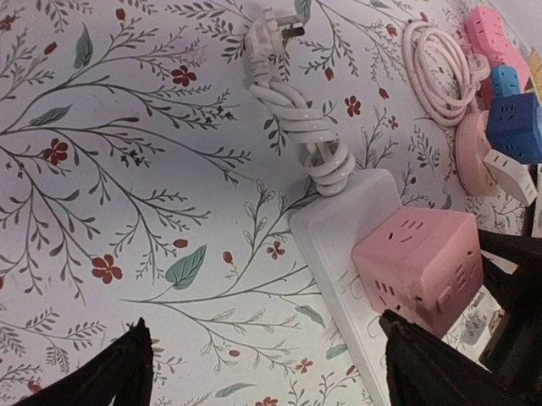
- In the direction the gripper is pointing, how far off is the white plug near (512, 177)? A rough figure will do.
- Around 13 centimeters
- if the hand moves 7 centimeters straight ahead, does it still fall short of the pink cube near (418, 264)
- No
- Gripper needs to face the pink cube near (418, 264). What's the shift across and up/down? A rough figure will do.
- Right by 8 centimeters; up by 0 centimeters
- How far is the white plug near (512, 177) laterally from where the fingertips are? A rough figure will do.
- Right by 23 centimeters
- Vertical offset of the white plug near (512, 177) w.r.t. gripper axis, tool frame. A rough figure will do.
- Up by 2 centimeters
